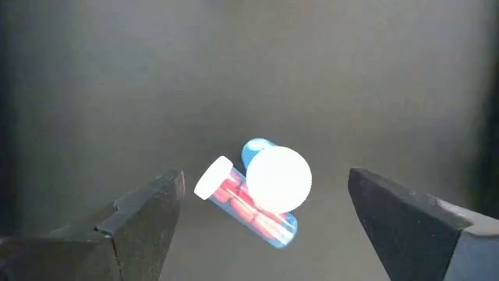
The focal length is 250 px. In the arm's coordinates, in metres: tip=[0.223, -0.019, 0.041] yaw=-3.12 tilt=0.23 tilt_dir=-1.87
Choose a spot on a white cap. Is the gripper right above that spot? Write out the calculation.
White cap: at (277, 172)
Spot straight below the gripper: (269, 176)
Gap right in the image: about 0.004 m
Gap up in the image: about 0.002 m
Image right, in the arm's axes = (cos(yaw), sin(yaw)) = (cos(-3.12), sin(-3.12)) = (-1.000, -0.022)
Image up, in the arm's axes = (-sin(yaw), cos(yaw)) = (0.022, -1.000)
Move = gap right * image right + gap up * image up = 0.004 * (-1.000, -0.022) + 0.002 * (0.022, -1.000) = (-0.004, -0.002) m
Goal = tip + move = (0.223, -0.019) + (-0.004, -0.002) = (0.219, -0.021) m
Distance to move = sqrt((-0.004)^2 + (-0.002)^2) = 0.004 m
Lined up (within 0.02 m)? 0.004 < 0.02, so yes
